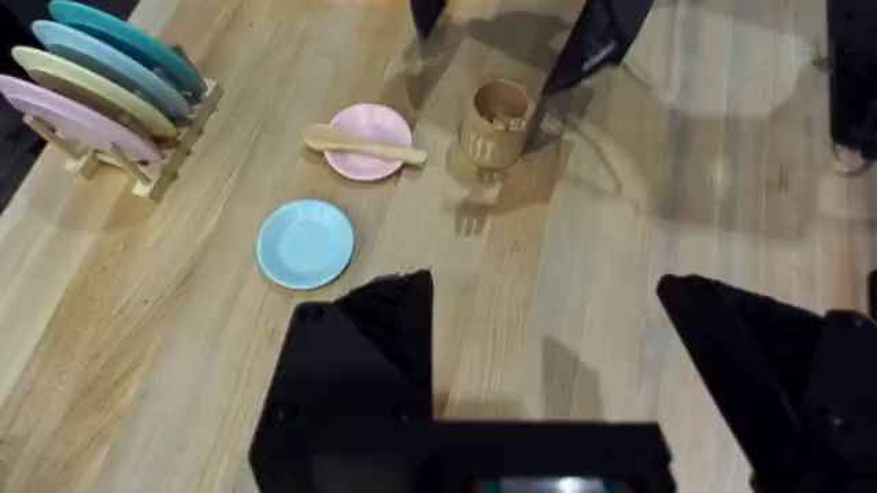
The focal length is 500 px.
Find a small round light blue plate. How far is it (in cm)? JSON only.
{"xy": [306, 234], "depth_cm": 41.9}
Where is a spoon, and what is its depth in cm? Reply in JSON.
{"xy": [324, 137], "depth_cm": 43.9}
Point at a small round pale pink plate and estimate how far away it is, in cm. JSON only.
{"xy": [373, 122], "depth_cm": 45.7}
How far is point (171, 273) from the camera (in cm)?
40.9
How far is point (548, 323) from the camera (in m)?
0.400
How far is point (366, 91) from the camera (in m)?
0.479
